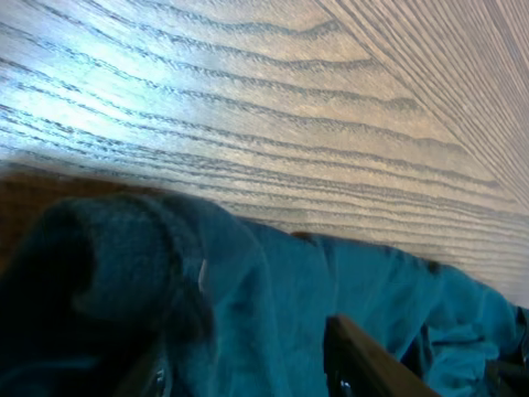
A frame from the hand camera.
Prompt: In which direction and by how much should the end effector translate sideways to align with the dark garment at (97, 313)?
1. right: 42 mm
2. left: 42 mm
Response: 2

